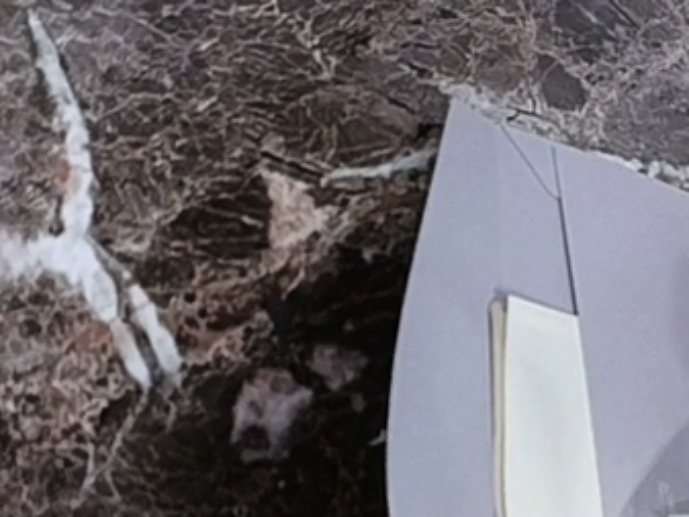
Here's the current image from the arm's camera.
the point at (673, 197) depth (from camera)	7.0 in
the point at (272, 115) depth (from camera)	5.2 in
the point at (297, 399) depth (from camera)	4.7 in
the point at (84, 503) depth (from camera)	3.9 in
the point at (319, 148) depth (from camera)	5.3 in
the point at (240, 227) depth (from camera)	4.8 in
